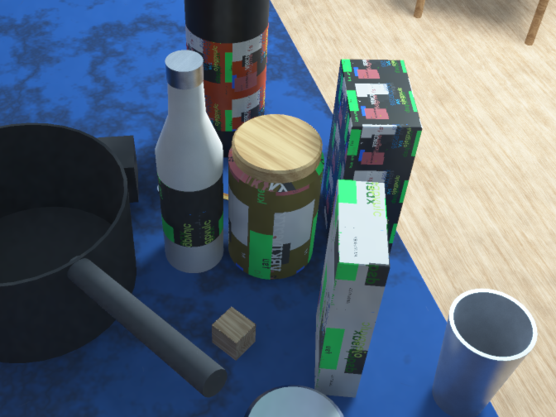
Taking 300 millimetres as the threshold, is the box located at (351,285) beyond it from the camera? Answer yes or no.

Yes.

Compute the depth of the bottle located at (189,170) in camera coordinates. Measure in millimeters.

Its depth is about 590 millimetres.

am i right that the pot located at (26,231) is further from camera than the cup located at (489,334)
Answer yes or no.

Yes.

